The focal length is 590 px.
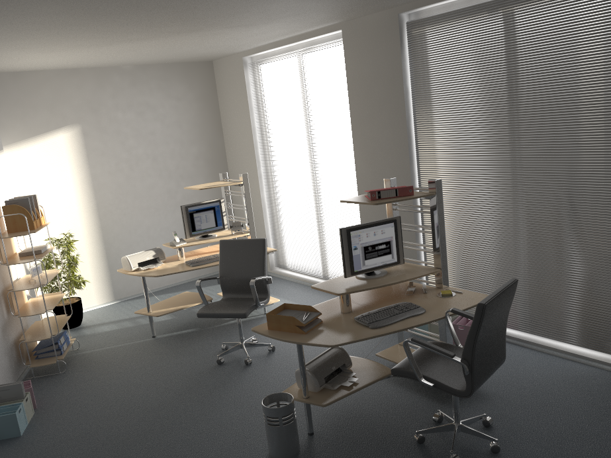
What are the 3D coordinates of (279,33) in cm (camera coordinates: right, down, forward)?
(-28, -206, 621)

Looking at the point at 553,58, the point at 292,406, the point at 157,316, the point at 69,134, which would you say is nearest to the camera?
the point at 292,406

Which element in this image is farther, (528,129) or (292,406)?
(528,129)

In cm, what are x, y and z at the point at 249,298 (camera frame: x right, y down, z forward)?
(-53, 66, 556)

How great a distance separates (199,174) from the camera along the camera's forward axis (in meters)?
8.28

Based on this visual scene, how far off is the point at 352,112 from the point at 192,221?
2114 mm

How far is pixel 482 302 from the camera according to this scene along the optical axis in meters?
3.19

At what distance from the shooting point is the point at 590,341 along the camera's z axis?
4.58 m

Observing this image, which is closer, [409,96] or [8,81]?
[409,96]

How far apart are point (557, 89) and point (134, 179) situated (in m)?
5.33

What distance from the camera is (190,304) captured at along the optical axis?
6.33m

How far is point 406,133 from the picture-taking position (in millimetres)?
5596

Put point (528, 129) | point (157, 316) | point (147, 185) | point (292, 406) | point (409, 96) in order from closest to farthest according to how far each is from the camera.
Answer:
point (292, 406) < point (528, 129) < point (409, 96) < point (157, 316) < point (147, 185)

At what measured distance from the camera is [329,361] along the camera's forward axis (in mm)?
4165

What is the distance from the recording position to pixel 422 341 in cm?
344

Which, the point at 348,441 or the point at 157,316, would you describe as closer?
the point at 348,441

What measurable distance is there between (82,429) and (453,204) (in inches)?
144

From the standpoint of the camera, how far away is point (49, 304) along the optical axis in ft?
18.6

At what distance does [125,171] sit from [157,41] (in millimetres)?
2363

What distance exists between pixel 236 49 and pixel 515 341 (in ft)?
15.4

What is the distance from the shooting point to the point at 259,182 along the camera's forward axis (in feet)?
26.0

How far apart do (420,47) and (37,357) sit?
15.3ft

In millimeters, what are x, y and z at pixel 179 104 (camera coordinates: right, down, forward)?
(-1710, -1696, 8004)
